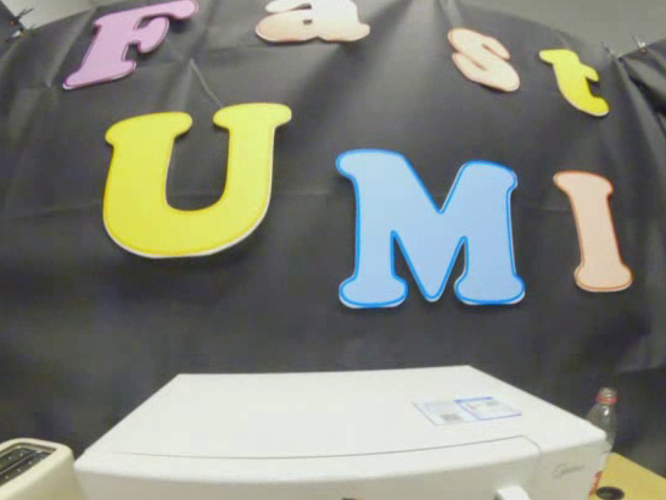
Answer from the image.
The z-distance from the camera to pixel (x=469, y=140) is 75 cm.
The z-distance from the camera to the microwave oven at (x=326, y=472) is 21 cm.
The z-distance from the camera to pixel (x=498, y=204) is 73 cm.
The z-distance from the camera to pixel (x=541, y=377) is 66 cm.
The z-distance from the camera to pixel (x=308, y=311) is 63 cm.
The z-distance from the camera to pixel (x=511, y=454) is 23 cm.
